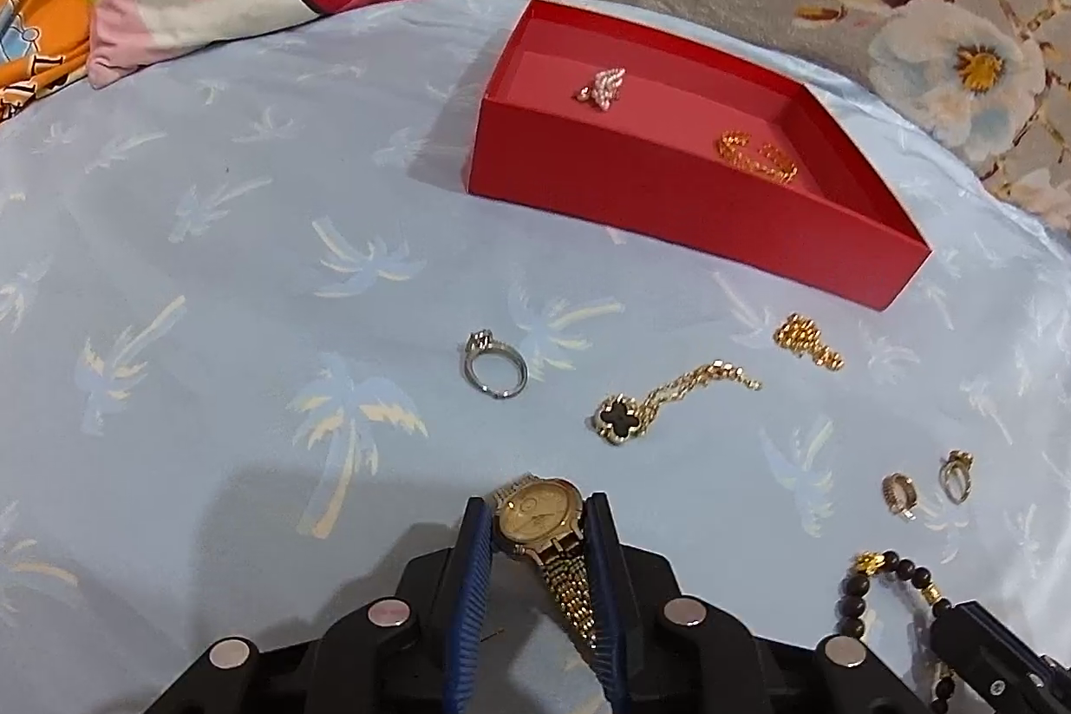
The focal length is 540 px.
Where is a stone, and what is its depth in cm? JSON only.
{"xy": [496, 364], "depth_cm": 17.6}
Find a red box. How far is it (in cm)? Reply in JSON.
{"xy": [672, 205], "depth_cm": 22.7}
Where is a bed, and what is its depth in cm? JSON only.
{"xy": [100, 294], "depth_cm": 15.5}
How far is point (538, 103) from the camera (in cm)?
31.5
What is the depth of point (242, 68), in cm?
28.9
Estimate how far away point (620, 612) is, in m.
0.079
